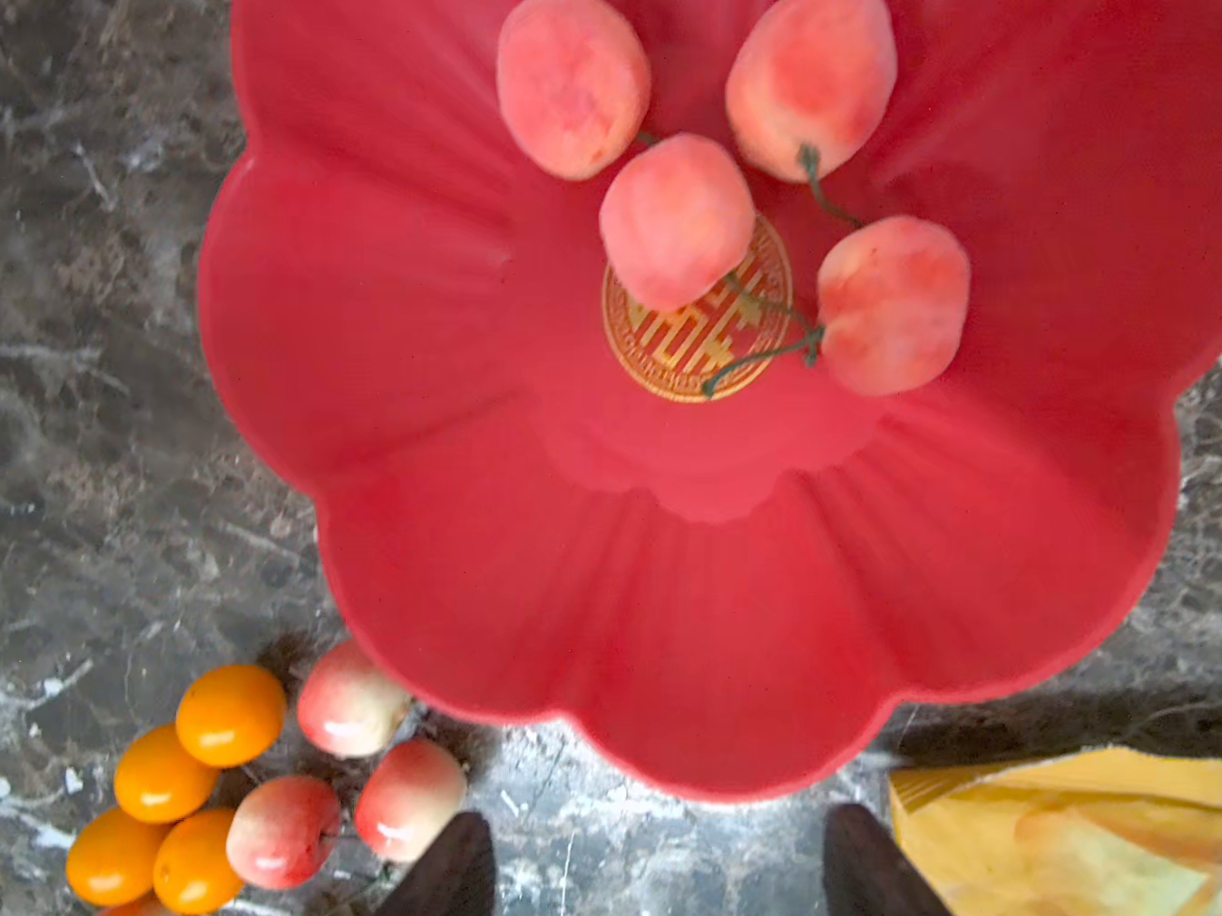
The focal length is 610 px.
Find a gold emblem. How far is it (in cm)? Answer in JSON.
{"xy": [670, 349], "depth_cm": 19.6}
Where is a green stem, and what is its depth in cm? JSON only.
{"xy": [809, 152], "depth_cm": 15.8}
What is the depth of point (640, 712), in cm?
17.0
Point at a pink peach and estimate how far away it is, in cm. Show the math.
Position in the image: (816, 65)
Endpoints: (747, 39), (886, 108)
Apparent span = √((886 - 747)² + (108 - 39)²) = 155 px
Physical span ≈ 3.8 cm
Depth = focal length × physical span / apparent span = 610 × 3.8 / 155 = 15.0 cm
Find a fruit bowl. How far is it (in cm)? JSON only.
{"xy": [610, 553], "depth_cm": 19.7}
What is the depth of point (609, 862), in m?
0.227
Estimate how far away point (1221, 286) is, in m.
0.129
